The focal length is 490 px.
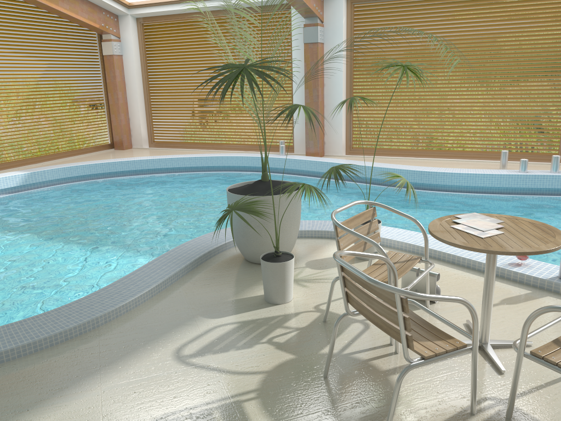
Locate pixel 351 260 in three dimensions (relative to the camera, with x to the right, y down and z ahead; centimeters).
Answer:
(63, 44, 429)

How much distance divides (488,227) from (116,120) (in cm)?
1046

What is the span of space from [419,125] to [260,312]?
7.18 metres

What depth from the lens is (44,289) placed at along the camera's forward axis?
4506mm

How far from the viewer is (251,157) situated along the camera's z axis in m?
9.71

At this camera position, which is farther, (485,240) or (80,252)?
(80,252)

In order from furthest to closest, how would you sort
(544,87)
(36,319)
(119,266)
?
(544,87)
(119,266)
(36,319)

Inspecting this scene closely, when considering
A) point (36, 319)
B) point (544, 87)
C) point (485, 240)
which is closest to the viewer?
point (485, 240)

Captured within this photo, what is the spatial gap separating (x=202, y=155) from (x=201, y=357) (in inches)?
293

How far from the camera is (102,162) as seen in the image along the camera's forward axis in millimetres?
9486

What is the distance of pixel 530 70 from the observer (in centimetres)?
854

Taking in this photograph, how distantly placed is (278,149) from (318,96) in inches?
66.3

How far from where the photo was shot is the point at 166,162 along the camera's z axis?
32.3 feet

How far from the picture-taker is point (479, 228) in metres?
2.69

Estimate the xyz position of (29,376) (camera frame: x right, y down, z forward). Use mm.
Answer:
(-1400, 926, 2714)

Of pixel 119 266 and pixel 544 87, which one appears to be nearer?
pixel 119 266

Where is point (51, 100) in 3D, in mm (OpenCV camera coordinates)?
(-5011, -2401, 10618)

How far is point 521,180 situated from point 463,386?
563cm

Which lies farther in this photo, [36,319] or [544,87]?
[544,87]

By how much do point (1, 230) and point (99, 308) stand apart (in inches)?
154

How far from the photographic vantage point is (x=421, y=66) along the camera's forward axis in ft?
30.4

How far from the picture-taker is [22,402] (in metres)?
2.49

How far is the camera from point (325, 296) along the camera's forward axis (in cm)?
359
